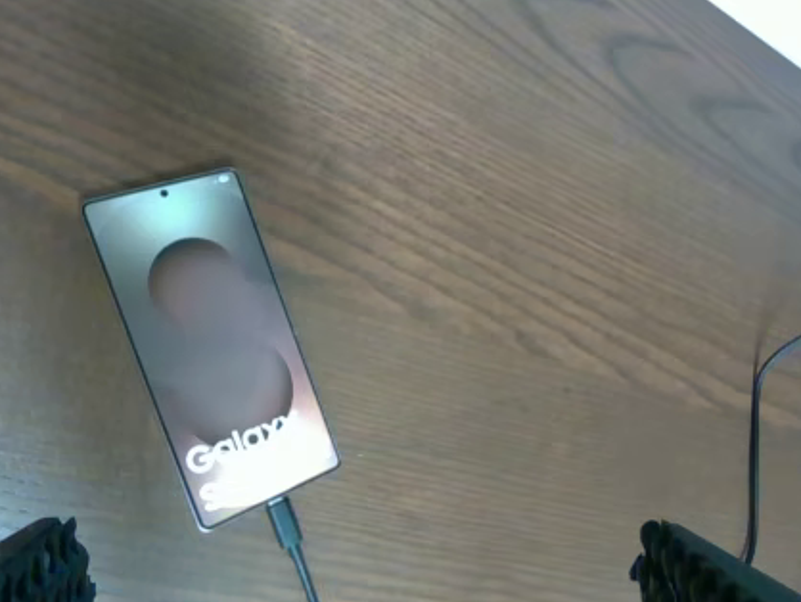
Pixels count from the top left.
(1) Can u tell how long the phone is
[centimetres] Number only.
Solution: 16.1
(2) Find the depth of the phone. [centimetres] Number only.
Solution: 29.7
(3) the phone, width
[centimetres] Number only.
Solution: 7.4
